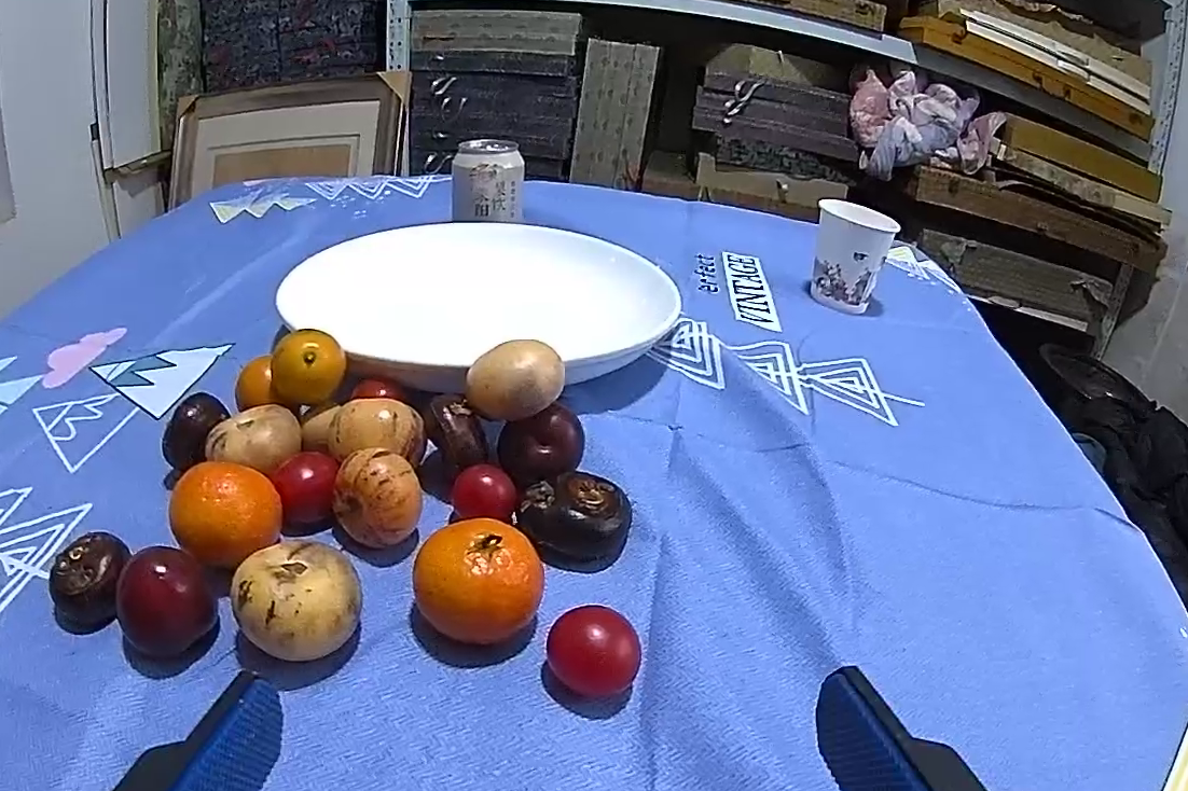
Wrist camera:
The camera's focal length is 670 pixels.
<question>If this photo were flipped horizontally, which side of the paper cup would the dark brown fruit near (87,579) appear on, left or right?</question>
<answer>right</answer>
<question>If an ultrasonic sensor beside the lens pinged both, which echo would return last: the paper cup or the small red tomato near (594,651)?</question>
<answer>the paper cup</answer>
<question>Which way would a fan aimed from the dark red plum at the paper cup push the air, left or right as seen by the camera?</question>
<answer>right</answer>
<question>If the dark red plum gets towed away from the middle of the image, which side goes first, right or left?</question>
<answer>left</answer>
